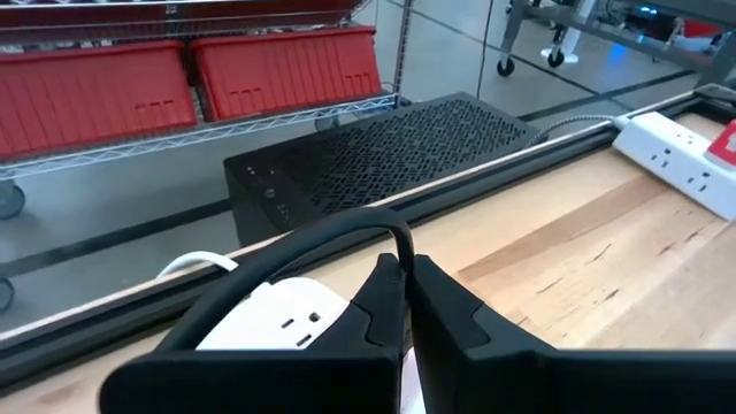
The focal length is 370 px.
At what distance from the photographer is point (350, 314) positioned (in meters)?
0.069

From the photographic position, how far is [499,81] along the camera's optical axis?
93.77 inches

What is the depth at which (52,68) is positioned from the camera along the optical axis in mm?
835

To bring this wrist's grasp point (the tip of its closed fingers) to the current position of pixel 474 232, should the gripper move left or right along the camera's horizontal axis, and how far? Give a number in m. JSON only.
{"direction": "right", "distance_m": 0.076}

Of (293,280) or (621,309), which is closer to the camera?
(293,280)

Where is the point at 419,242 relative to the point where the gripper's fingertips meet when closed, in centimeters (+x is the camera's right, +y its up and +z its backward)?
(2.8, -0.6, -18.7)

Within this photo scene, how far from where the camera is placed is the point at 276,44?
1070 mm

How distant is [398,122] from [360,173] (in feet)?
0.646

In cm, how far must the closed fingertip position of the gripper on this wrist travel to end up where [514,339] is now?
5.1

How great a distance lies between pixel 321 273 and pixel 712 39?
2690mm

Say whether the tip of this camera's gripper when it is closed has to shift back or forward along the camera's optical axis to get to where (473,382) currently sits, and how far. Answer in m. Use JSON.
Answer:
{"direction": "back", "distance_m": 0.055}

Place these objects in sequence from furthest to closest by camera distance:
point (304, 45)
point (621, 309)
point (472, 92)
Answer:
point (472, 92) → point (304, 45) → point (621, 309)

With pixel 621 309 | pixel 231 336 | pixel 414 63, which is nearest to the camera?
pixel 231 336

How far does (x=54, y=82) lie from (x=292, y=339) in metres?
1.015

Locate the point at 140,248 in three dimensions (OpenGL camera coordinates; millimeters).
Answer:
(-739, -122, -1188)

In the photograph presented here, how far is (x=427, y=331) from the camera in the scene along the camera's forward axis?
0.076m

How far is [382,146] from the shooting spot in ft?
2.237

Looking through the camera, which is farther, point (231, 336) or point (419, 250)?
point (419, 250)

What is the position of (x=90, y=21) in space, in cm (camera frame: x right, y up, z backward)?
(-61.4, 41.5, -80.7)

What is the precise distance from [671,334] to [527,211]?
137mm

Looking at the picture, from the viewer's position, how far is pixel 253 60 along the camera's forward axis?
104.6 centimetres

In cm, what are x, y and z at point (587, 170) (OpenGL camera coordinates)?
(23.4, 4.4, -40.1)

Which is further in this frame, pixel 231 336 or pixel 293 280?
pixel 293 280

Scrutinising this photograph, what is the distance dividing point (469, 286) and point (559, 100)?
2.357 meters

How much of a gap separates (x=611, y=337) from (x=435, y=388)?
9.20 inches

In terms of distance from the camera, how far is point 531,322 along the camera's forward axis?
250 mm

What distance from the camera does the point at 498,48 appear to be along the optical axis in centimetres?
273.6
